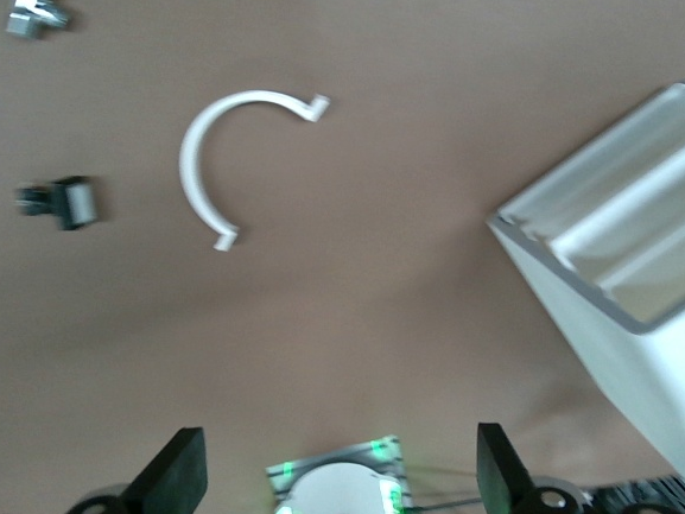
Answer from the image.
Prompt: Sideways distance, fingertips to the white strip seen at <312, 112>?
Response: Left by 0.052 m.

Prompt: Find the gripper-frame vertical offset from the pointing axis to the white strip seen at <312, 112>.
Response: Up by 0.186 m.

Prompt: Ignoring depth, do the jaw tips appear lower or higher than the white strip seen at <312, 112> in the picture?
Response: Lower.

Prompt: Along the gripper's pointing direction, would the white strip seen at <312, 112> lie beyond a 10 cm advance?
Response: Yes.

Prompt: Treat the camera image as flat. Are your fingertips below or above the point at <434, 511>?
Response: Above.

